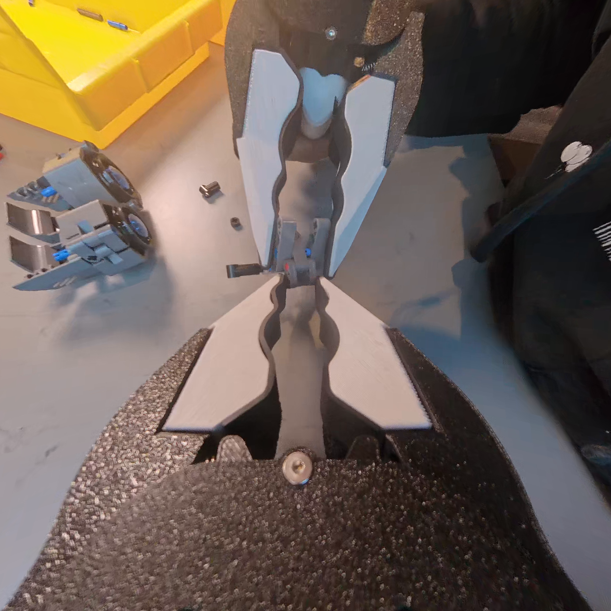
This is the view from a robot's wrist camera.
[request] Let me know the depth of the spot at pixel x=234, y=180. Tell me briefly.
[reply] The spot at pixel x=234, y=180 appears at a camera distance of 227 mm.
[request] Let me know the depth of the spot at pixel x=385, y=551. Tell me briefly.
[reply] The spot at pixel x=385, y=551 appears at a camera distance of 42 mm.
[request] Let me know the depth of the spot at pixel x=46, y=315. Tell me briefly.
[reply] The spot at pixel x=46, y=315 appears at a camera distance of 162 mm.
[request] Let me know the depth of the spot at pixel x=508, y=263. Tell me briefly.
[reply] The spot at pixel x=508, y=263 appears at a camera distance of 218 mm.
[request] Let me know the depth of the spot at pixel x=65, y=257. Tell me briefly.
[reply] The spot at pixel x=65, y=257 appears at a camera distance of 151 mm.
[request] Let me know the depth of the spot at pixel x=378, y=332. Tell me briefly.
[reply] The spot at pixel x=378, y=332 appears at a camera distance of 95 mm.
